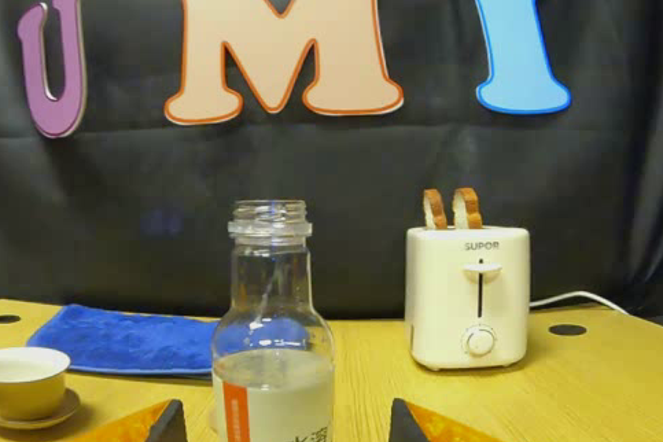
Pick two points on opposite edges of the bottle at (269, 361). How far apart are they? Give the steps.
Actual size ≈ 5.6 cm
Endpoints: (213, 364), (333, 358)
Size in pixels = √((333 − 213)² + (364 − 358)²) = 120 px
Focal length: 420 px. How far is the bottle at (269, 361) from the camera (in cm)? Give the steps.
Depth = focal length × actual size ÷ size in pixels = 420 × 5.6 ÷ 120 = 19.6 cm
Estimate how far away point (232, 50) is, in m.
0.555
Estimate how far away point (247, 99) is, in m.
0.573
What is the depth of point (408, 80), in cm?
55.0
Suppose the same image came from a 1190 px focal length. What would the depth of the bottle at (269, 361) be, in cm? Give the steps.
Depth = focal length × actual size ÷ size in pixels = 1190 × 5.6 ÷ 120 = 55.5 cm
